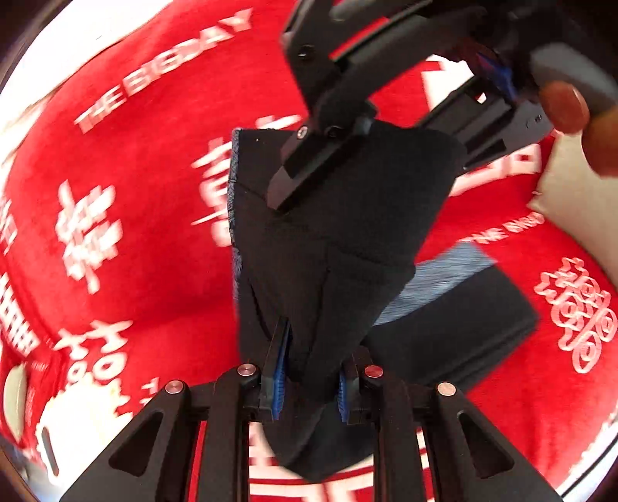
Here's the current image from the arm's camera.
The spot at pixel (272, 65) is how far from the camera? Around 23.9 centimetres.
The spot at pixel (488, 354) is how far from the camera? Around 18.6 centimetres.
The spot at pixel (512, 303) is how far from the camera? Around 20.1 centimetres.
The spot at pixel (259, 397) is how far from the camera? Around 7.2 centimetres.
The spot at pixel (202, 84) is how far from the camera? Around 24.2 centimetres.
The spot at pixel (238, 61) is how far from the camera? Around 23.3 centimetres.
